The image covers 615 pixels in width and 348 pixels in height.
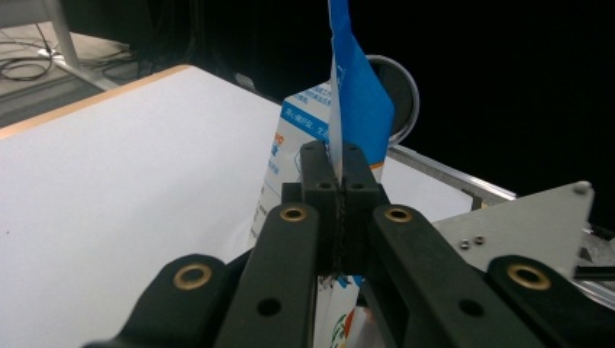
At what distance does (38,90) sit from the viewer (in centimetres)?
145.0

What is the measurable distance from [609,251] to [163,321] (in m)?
1.895

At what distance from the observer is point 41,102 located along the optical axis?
1397 millimetres

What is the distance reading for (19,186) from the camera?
31.2 cm

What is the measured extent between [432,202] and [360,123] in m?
0.318

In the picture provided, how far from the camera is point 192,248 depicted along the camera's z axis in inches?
11.70

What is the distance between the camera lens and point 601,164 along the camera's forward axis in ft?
3.861

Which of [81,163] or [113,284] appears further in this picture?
[81,163]

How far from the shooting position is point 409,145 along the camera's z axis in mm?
1486

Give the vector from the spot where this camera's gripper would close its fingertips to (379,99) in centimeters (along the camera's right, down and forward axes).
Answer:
(2.0, -3.3, 2.0)

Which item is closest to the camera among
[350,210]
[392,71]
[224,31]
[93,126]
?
[350,210]

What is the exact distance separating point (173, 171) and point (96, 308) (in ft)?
0.531

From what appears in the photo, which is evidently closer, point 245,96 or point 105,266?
point 105,266

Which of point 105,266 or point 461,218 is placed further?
point 105,266

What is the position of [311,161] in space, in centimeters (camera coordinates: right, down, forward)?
(0.1, -0.4, 10.3)

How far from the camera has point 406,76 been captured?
24.1 cm

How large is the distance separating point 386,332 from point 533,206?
0.119 metres

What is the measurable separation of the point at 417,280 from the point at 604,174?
5.221ft

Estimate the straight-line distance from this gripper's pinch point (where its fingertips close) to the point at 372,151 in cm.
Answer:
3.4

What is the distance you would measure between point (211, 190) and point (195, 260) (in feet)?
0.993

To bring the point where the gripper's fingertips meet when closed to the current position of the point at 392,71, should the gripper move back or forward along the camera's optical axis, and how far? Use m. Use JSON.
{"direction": "forward", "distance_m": 0.134}

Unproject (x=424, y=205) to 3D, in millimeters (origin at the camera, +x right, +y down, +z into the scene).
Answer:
(151, 40, 405)

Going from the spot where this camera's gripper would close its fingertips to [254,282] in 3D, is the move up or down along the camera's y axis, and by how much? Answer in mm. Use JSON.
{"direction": "down", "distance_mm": 17}

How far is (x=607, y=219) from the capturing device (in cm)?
130.2

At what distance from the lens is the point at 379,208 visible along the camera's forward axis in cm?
8.0

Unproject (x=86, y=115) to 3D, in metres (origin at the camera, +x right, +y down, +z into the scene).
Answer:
(-0.291, -0.078, 0.411)

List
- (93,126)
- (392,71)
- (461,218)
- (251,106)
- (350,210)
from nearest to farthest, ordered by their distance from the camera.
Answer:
(350,210) < (461,218) < (392,71) < (93,126) < (251,106)
